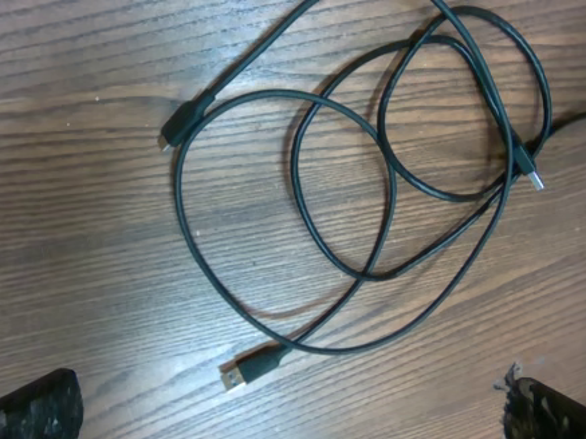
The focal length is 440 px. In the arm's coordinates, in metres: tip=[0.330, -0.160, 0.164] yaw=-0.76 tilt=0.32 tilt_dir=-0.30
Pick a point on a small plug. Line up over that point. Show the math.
Small plug: pixel (251, 366)
Going straight down, the gripper lands at: (213, 209)
Error right in the picture ≈ 0.019 m
Error up in the picture ≈ -0.106 m
Picture right, in the arm's axes = (cos(yaw), sin(yaw)) = (cos(-0.76), sin(-0.76)) = (0.725, -0.689)
Picture up, in the arm's axes = (-sin(yaw), cos(yaw)) = (0.689, 0.725)
Move = error right × picture right + error up × picture up = 0.019 × (0.725, -0.689) + (-0.106) × (0.689, 0.725) = (-0.059, -0.090) m
New position = tip + move = (0.330, -0.160) + (-0.059, -0.090) = (0.271, -0.250) m
Distance to move = √((-0.059)² + (-0.090)²) = 0.108 m
Lined up to begin with (within 0.02 m)? 0.108 ≥ 0.02, so no
